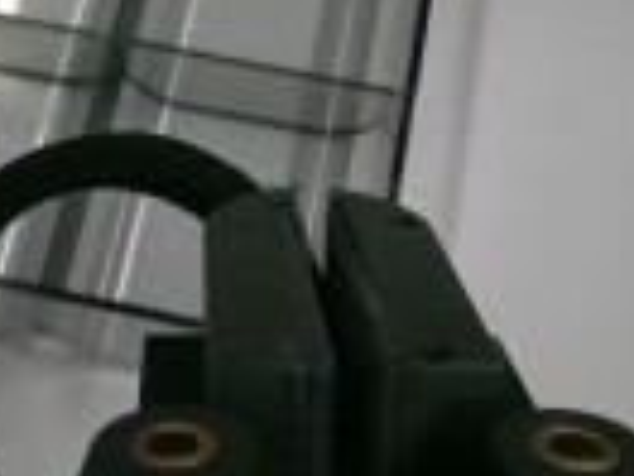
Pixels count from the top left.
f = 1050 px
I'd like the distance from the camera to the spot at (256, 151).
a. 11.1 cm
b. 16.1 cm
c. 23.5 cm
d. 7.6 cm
c
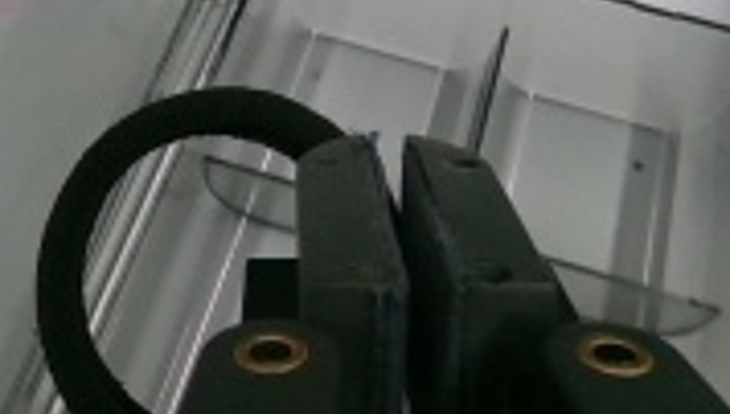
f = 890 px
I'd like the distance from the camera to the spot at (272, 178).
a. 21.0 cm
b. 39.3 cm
a
